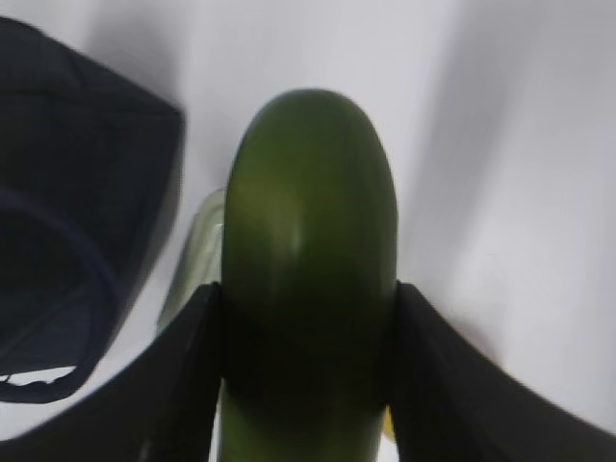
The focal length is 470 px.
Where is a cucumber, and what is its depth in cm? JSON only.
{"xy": [311, 214], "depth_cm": 9.2}
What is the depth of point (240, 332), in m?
0.101
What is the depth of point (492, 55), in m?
0.301
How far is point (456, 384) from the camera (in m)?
0.074
